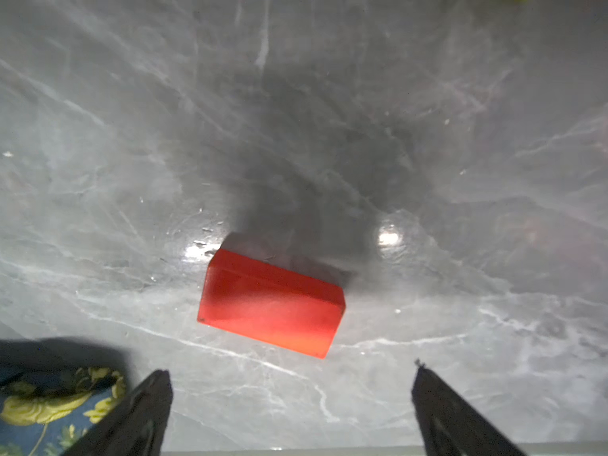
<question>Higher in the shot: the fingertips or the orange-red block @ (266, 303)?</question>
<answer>The orange-red block @ (266, 303).</answer>
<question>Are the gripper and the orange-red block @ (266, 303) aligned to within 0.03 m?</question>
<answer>Yes.</answer>
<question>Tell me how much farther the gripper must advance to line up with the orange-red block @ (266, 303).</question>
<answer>1.0 in.</answer>
